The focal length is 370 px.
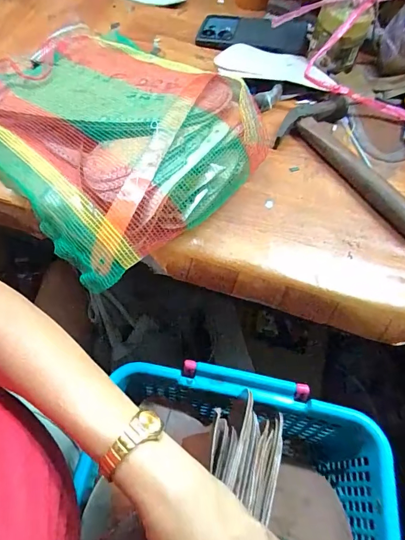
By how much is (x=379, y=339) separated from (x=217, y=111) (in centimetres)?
29.4

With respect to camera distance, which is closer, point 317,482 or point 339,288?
point 339,288

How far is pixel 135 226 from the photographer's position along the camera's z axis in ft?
1.157

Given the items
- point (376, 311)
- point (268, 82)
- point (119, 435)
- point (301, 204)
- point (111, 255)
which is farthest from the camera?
point (268, 82)

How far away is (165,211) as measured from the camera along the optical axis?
0.365 meters

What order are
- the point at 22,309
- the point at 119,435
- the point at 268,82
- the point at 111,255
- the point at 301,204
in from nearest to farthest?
1. the point at 119,435
2. the point at 22,309
3. the point at 111,255
4. the point at 301,204
5. the point at 268,82

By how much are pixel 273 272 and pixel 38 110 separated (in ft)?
1.102

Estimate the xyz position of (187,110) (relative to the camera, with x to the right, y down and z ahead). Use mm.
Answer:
(-17, -175, 400)

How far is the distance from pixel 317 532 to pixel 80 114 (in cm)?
54.8

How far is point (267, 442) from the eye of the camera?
35.6 centimetres

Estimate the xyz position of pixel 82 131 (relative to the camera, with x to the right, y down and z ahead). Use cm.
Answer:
(-14.1, -16.2, 41.7)

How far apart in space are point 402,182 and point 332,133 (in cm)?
10.3

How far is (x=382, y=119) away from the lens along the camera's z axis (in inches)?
20.11

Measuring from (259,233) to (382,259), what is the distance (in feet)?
0.421

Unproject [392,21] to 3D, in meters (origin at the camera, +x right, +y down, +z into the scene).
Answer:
(0.269, -0.357, 0.547)

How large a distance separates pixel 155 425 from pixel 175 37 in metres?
0.590

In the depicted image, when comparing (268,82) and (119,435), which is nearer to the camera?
(119,435)

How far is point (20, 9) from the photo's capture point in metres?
0.606

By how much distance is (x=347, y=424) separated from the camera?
1.425 feet

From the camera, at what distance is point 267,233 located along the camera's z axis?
0.412m

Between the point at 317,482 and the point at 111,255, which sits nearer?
the point at 111,255

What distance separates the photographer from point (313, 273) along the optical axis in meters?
0.397

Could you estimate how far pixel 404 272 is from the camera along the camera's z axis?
403 millimetres
